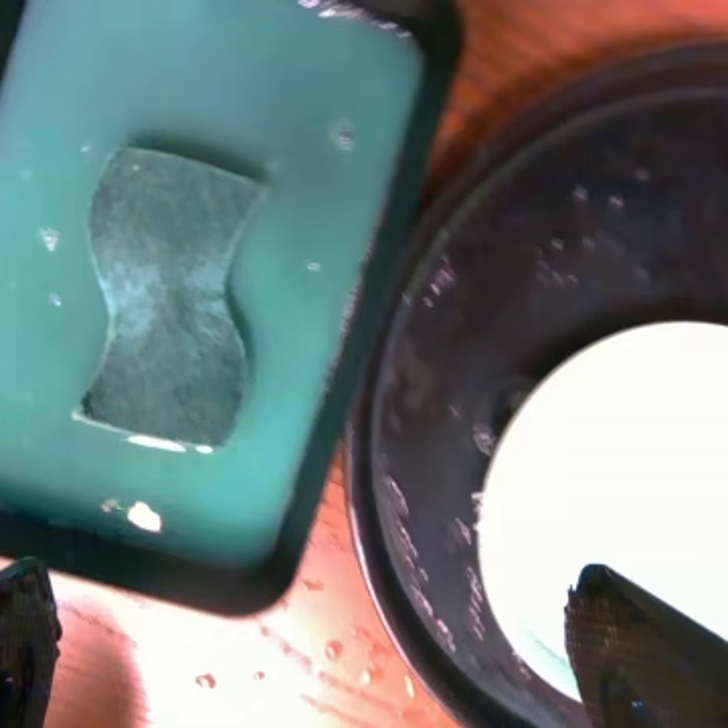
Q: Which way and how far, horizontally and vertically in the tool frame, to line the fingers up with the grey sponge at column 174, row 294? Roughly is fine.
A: 2 inches left, then 1 inch down
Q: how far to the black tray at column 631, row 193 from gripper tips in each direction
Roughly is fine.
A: 6 inches right, then 0 inches up, then 9 inches forward
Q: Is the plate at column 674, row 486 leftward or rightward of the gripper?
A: Right
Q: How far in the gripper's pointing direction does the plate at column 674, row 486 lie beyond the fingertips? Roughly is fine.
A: Around 8 inches
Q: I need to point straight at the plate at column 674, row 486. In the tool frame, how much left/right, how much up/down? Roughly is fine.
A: 7 inches right, then 5 inches down
